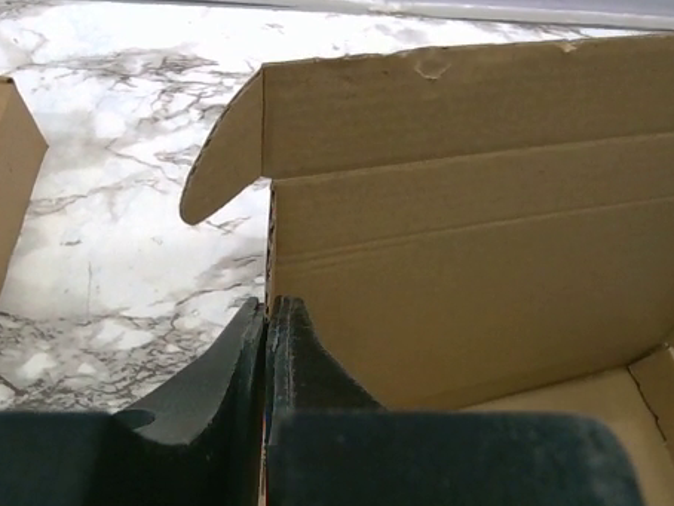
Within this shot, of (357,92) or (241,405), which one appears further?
(357,92)

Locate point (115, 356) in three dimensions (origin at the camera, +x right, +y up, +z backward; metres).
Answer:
(-0.109, -0.051, -0.280)

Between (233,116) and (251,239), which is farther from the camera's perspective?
(251,239)

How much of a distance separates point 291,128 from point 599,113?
3.19 inches

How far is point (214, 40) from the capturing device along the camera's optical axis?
43.0 cm

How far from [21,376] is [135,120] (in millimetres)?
179

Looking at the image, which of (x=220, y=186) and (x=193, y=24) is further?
(x=193, y=24)

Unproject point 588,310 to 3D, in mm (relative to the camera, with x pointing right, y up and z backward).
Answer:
(102, -23, -243)

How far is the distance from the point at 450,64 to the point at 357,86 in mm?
21

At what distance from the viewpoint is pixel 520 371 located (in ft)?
0.907

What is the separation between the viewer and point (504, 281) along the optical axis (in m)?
0.204

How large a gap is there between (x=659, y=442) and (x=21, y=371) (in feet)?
1.019

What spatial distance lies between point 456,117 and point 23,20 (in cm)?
40.1

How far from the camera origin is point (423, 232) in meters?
0.168

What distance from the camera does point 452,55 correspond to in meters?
0.125

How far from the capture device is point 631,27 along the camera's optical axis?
21.39 inches

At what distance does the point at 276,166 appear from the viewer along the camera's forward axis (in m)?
0.133

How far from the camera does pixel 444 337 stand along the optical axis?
8.85 inches

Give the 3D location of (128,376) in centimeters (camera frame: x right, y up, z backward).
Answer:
(-10.1, -5.9, -27.6)

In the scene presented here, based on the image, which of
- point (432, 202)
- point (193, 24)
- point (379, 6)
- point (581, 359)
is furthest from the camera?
point (379, 6)

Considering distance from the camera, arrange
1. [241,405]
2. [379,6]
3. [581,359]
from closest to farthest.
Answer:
[241,405], [581,359], [379,6]

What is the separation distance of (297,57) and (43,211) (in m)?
0.224

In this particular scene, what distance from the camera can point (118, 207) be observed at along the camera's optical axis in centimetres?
33.0
